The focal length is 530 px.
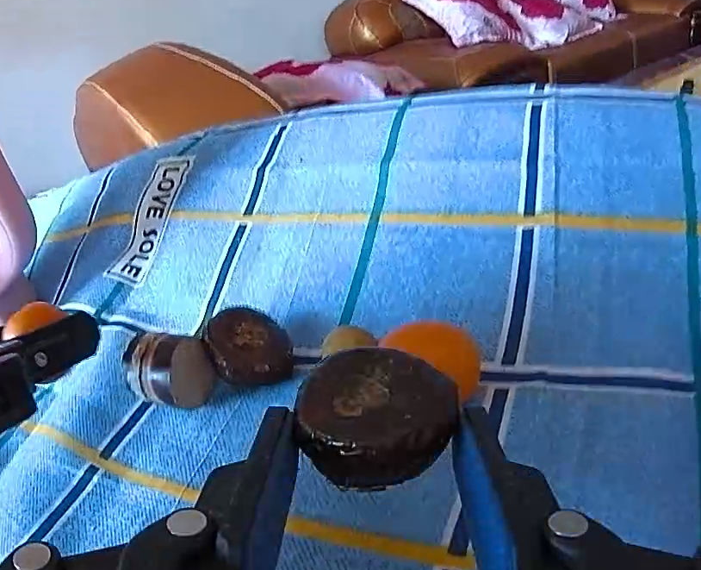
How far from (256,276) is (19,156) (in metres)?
2.081

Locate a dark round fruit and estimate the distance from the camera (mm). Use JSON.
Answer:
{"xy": [375, 416], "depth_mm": 111}

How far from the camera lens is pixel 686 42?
2.315 m

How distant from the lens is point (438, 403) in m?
0.113

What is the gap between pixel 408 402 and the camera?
4.45 inches

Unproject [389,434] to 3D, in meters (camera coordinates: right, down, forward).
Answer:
(0.008, 0.031, 0.107)

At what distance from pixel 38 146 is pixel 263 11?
1.137 metres

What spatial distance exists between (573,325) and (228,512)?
168 millimetres

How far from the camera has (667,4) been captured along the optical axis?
237.9 centimetres

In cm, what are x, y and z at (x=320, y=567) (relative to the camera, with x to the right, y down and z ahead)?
(-1.0, 8.9, 15.0)

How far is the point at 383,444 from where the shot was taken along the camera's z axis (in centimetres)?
10.5

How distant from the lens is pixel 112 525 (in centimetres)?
17.9

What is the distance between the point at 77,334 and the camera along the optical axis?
0.187m

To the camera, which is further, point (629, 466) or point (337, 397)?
point (629, 466)

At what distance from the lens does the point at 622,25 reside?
2166mm

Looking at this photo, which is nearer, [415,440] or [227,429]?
[415,440]

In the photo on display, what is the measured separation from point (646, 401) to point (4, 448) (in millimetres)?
296

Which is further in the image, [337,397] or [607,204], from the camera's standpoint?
[607,204]
